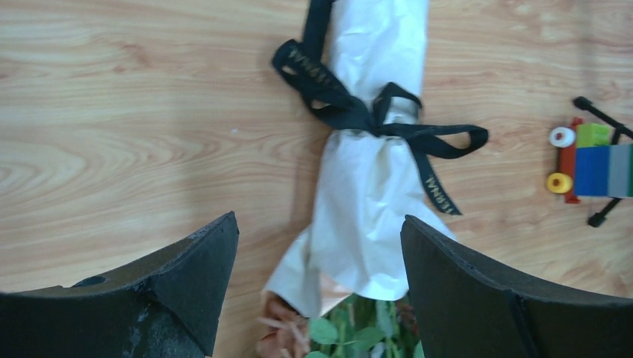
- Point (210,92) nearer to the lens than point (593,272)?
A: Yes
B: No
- A
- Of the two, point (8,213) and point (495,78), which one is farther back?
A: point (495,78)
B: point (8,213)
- A
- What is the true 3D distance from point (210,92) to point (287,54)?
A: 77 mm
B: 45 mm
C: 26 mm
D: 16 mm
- A
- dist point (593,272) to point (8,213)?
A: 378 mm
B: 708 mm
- B
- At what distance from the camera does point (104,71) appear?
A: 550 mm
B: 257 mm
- B
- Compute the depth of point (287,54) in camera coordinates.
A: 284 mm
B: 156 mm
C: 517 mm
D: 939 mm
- A
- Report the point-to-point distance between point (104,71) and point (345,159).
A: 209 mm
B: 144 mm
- A
